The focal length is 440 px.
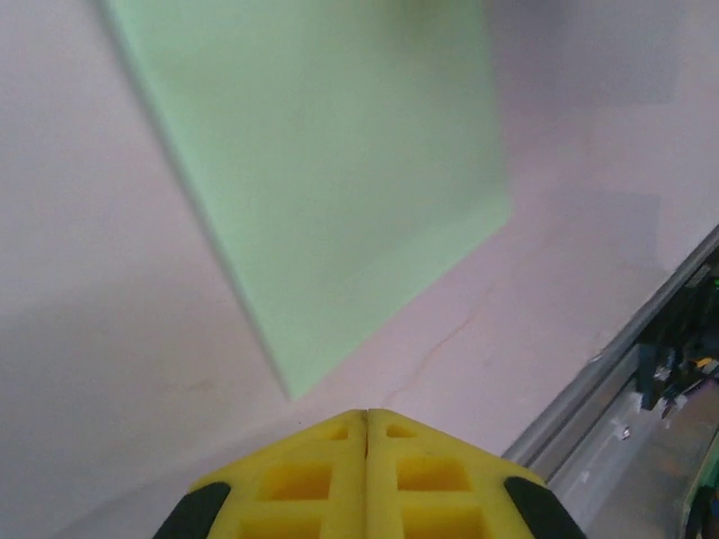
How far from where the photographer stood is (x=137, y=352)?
0.09 m

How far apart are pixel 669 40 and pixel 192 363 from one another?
0.27 meters

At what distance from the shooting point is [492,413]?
18.4 cm

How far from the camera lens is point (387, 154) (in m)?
0.12

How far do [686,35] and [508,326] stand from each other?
197mm

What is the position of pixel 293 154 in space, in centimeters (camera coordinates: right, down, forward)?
(-1.5, -2.5, 9.8)

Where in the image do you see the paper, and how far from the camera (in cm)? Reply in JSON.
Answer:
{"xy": [337, 168], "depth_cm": 10.7}

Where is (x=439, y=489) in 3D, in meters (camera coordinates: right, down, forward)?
(0.013, 0.037, 0.073)

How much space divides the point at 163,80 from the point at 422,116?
0.224 feet

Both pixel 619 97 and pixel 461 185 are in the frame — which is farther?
pixel 619 97

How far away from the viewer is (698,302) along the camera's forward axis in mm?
341

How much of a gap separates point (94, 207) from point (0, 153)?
1.5cm

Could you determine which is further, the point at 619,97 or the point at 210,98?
the point at 619,97

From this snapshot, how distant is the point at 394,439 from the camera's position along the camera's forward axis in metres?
0.08

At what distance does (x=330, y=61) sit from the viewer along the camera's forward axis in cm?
9.9

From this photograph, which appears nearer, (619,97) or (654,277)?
(619,97)

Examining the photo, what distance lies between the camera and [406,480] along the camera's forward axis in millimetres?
72

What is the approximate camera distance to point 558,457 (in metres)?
0.25
